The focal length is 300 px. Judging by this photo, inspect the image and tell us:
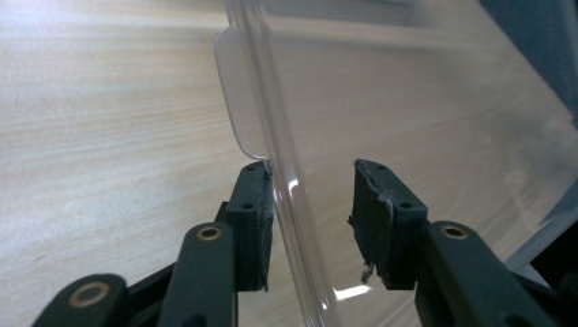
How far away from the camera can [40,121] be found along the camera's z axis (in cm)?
11.2

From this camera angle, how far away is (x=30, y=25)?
127mm

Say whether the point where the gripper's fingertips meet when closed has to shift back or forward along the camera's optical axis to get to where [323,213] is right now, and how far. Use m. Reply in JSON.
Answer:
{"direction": "forward", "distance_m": 0.040}

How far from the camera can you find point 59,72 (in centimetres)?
12.4

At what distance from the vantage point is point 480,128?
27.6 centimetres

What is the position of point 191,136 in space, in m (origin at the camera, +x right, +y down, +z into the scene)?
(-0.046, -0.013, 0.139)

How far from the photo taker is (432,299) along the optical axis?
0.065 meters

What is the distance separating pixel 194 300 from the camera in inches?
1.93

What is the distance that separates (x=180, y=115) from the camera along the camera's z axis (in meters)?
0.142

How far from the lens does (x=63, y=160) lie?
110 millimetres

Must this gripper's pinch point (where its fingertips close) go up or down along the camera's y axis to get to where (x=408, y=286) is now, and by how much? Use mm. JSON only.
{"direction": "down", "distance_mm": 25}

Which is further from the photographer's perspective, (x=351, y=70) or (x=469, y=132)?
(x=469, y=132)

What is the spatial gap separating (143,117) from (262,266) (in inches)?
3.68

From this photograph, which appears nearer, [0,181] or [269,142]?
[0,181]

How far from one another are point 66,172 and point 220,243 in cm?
8.2

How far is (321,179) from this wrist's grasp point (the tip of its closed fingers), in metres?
0.051

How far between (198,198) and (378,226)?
0.259 feet

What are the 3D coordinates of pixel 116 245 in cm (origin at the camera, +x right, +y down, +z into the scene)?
(-6.2, 3.0, 10.6)

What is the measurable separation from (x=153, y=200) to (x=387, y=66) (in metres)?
0.207

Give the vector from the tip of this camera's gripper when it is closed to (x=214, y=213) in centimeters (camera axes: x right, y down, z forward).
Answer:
(-4.2, 1.4, 1.4)

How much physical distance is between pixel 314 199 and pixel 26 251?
0.115m

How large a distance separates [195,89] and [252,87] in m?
0.031

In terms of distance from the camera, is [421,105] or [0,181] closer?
[0,181]

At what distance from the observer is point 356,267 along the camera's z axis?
0.143 metres

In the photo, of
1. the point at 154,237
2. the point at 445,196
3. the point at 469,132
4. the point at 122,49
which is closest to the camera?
the point at 154,237

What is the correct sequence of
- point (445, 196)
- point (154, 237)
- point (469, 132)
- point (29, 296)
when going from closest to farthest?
1. point (29, 296)
2. point (154, 237)
3. point (445, 196)
4. point (469, 132)

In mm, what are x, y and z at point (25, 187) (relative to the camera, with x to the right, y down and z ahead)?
(-91, 8, 101)
